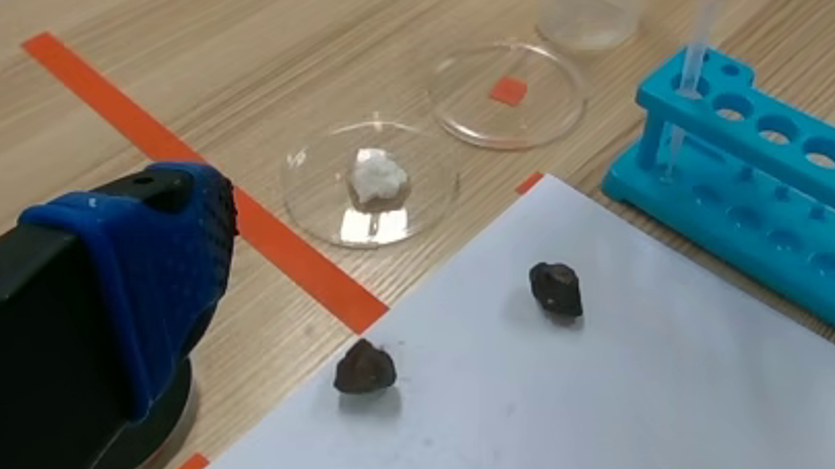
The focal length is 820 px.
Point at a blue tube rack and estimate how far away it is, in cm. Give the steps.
Position in the image: (765, 211)
Edges: (726, 258), (807, 117)
Size in pixels = sqrt((807 - 726)^2 + (258 - 117)^2) = 163 px
Real size: about 7.5 cm
Depth = focal length * real size / size in pixels = 820 * 7.5 / 163 = 37.7 cm
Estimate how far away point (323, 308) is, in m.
0.38
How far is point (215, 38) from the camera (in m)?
0.52
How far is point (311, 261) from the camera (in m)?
0.40
